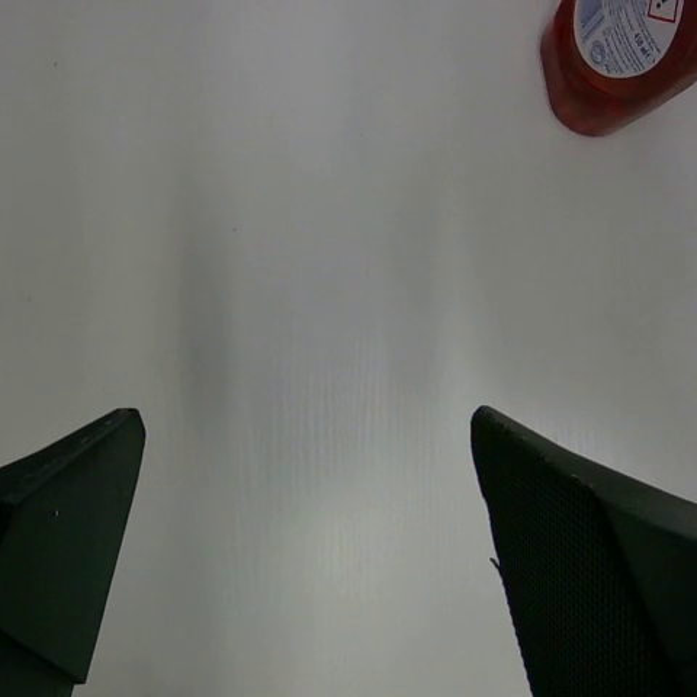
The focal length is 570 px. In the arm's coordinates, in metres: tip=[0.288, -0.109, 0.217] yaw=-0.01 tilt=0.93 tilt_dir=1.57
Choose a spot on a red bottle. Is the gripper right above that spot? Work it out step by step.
Red bottle: at (622, 55)
Where the gripper would land: (311, 399)
Offset right in the image: about 0.154 m
Offset up in the image: about 0.168 m
Image right, in the arm's axes = (cos(yaw), sin(yaw)) = (cos(-0.01), sin(-0.01)) = (1.000, -0.010)
Image up, in the arm's axes = (-sin(yaw), cos(yaw)) = (0.010, 1.000)
Move = offset right * image right + offset up * image up = 0.154 * (1.000, -0.010) + 0.168 * (0.010, 1.000) = (0.156, 0.166) m
New position = tip + move = (0.288, -0.109) + (0.156, 0.166) = (0.444, 0.057) m
Length of the move = sqrt(0.156^2 + 0.166^2) = 0.228 m
Lined up (within 0.02 m)? 0.228 >= 0.02, so no
